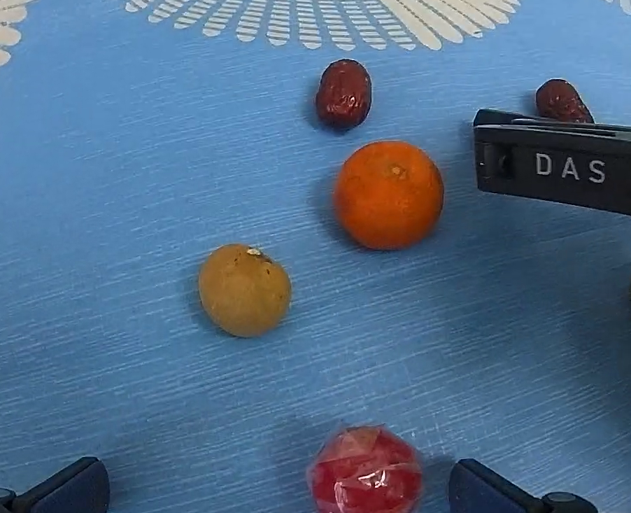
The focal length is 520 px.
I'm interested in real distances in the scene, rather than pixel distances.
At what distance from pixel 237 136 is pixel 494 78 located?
0.405 feet

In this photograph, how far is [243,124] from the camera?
0.644ft

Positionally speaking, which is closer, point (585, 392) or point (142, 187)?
point (585, 392)

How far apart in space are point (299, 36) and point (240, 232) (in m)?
0.109

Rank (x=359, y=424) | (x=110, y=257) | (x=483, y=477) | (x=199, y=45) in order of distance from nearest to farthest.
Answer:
(x=483, y=477) → (x=359, y=424) → (x=110, y=257) → (x=199, y=45)

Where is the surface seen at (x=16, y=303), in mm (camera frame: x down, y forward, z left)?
(13, 154, 100)

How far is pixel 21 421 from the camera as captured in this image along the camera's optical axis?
0.443 ft

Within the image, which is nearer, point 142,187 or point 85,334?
point 85,334

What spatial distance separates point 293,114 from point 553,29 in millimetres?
173

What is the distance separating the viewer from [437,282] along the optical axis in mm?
169

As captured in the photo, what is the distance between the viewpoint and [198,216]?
0.174 m

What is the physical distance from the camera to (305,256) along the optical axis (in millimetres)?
170

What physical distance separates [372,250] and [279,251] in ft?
0.101

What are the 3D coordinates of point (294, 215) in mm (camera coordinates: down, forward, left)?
(-14, 177, 7)

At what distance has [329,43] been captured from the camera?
0.225 m

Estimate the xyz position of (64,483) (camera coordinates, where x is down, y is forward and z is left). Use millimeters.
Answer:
(50, 100, 57)

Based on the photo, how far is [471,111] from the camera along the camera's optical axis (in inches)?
8.33

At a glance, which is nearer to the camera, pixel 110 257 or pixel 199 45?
pixel 110 257

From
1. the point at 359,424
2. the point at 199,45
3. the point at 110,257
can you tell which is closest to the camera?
the point at 359,424

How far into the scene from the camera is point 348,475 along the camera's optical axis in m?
0.119

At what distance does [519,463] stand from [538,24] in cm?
23.6

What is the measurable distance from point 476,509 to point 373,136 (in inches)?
5.47

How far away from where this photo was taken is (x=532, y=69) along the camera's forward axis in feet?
0.764
